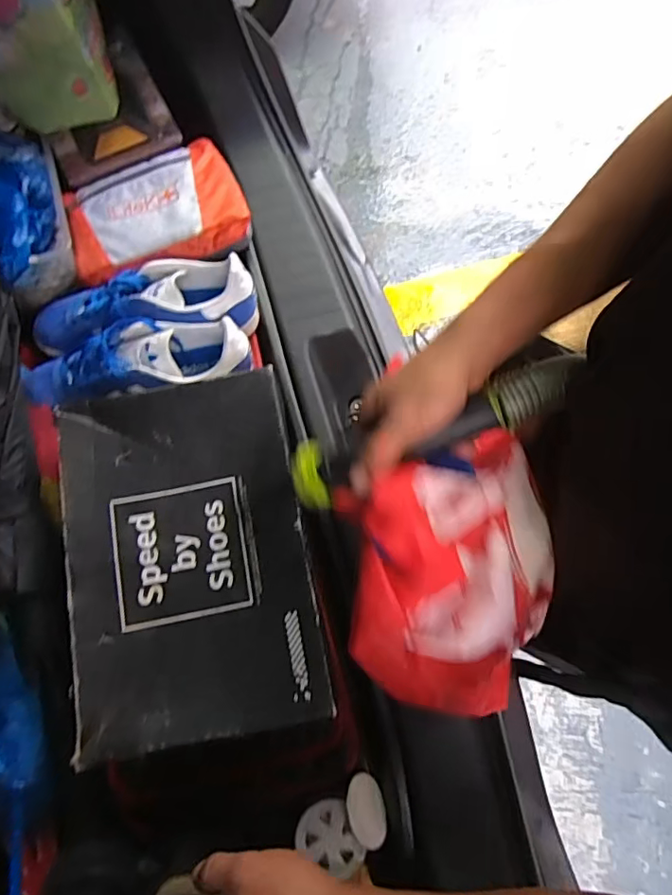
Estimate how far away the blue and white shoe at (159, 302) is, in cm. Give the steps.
Edges: (36, 316), (256, 292)
Actual size parallel to the image plane ≈ 26.8 cm
Size in pixels = sqrt((256 - 36)^2 + (316 - 292)^2) = 221 px
Focal length ≈ 530 px
Distance from the camera = focal length * actual size / size in pixels = 530 * 26.8 / 221 = 64.3 cm
